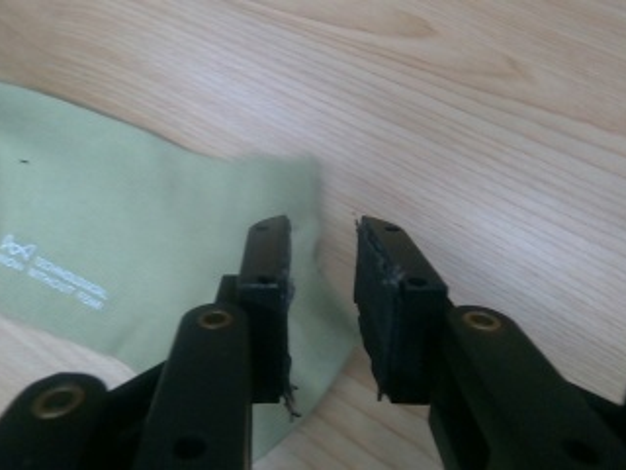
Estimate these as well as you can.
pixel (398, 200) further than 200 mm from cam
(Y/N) N
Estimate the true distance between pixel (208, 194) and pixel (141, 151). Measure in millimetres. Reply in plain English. Going straight from pixel (208, 194) to pixel (141, 151) covers 31 mm.
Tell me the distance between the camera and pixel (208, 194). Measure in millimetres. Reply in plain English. The camera sees pixel (208, 194) at a depth of 149 mm.
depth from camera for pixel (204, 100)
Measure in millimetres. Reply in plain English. The camera's distance to pixel (204, 100) comes out to 157 mm.
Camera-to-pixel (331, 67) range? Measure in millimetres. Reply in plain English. The z-distance from the camera to pixel (331, 67) is 160 mm.
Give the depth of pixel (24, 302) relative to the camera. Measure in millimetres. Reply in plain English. Relative to the camera, pixel (24, 302) sits at a depth of 142 mm.
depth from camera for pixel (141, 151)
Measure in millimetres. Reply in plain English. Pixel (141, 151) lies at roughly 152 mm from the camera.
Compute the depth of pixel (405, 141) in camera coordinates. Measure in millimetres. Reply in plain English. Pixel (405, 141) is at a depth of 155 mm.
